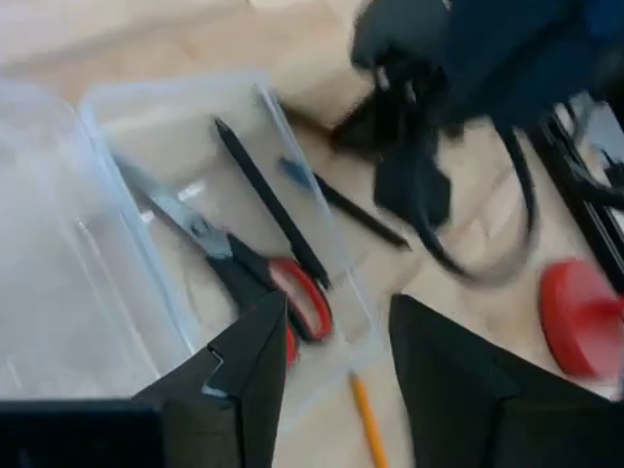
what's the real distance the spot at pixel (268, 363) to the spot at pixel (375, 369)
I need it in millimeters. 272
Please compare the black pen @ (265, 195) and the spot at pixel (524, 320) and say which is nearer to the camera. black pen @ (265, 195)
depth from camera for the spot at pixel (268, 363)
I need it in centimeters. 7.7
